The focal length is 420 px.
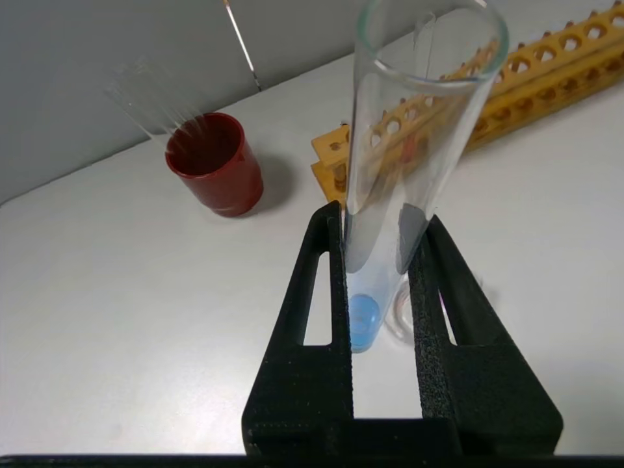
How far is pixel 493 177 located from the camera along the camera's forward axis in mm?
445

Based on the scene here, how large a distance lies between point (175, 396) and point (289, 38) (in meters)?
0.43

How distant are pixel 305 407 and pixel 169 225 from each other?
1.511 ft

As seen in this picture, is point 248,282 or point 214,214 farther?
point 214,214

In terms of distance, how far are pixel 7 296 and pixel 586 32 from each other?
27.33 inches

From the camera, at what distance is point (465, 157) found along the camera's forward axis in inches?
18.30

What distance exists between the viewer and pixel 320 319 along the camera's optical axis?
0.41 metres

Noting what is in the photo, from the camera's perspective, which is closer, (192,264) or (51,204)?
(192,264)

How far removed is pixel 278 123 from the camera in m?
0.54

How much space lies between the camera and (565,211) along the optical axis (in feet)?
1.35

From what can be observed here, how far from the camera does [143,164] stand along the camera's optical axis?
55.2 cm

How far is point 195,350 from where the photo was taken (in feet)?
1.40

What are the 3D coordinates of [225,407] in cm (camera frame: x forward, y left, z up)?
(39.6, 8.0, -16.2)

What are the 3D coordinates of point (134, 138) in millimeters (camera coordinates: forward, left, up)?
(568, 235, 126)

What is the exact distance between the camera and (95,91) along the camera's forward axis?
496 mm

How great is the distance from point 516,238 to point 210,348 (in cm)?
32.5

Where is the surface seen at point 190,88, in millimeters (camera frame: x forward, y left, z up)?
(538, 153, 184)

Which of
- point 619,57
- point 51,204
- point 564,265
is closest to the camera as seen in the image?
point 564,265

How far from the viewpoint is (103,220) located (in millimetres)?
524

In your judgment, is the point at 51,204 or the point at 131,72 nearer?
the point at 131,72

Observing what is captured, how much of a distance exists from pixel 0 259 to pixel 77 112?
7.97 inches

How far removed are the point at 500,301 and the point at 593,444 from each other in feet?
0.43

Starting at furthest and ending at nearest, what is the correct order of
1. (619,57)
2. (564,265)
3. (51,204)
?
1. (51,204)
2. (619,57)
3. (564,265)
